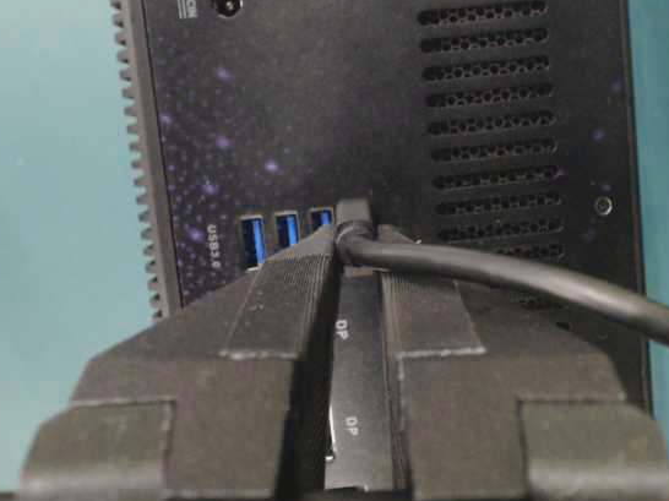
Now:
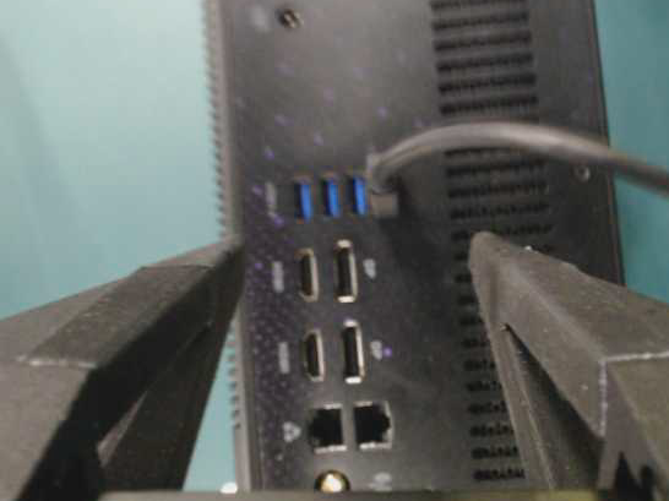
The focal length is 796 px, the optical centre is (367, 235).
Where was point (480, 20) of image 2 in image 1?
[482, 7]
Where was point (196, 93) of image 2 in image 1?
[105, 11]
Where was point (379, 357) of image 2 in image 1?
[354, 432]
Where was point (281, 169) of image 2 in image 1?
[226, 208]
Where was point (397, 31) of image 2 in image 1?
[373, 22]
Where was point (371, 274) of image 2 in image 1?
[344, 337]
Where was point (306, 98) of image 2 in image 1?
[255, 113]
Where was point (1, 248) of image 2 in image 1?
out of view
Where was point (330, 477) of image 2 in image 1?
out of view
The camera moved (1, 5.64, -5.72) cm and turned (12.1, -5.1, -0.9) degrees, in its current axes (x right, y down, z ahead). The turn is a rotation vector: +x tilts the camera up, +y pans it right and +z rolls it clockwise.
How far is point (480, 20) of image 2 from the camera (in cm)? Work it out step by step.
In image 1: (482, 7)
Lens distortion: small
With the camera's turn undone = (482, 7) rotated by (-12.1, 5.1, 0.9) degrees = (552, 181)
Shift in y = 181 − 20 = 161 px
Pixels from centre = 181 − 235 = -54 px
Depth = (focal length × move down − pixels from centre × move ahead) ÷ shift = (796 × 5.64 − (-54) × (-5.72)) ÷ 161 = (4489.44 − 308.88) ÷ 161 = 4180.56 ÷ 161 = 26.0 cm
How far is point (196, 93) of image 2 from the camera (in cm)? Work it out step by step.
In image 1: (105, 11)
Lens distortion: small
With the camera's turn undone = (105, 11) rotated by (-12.1, 5.1, 0.9) degrees = (191, 185)
Shift in y = 185 − 93 = 92 px
Pixels from centre = 185 − 235 = -50 px
Depth = (focal length × move down − pixels from centre × move ahead) ÷ shift = (796 × 5.64 − (-50) × (-5.72)) ÷ 92 = (4489.44 − 286) ÷ 92 = 4203.44 ÷ 92 = 45.7 cm
